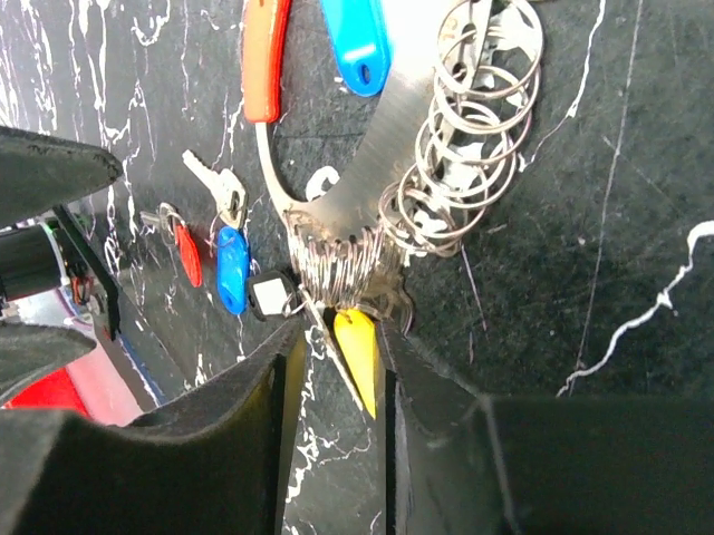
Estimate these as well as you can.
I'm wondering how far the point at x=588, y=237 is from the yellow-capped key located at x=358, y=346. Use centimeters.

8.8 centimeters

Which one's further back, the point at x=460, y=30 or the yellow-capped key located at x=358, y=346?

The yellow-capped key located at x=358, y=346

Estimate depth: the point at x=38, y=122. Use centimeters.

41.2 centimeters

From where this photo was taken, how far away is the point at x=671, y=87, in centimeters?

8.9 centimeters

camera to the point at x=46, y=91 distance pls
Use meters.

0.374 meters

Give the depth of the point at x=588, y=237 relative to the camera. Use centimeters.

10.8 centimeters

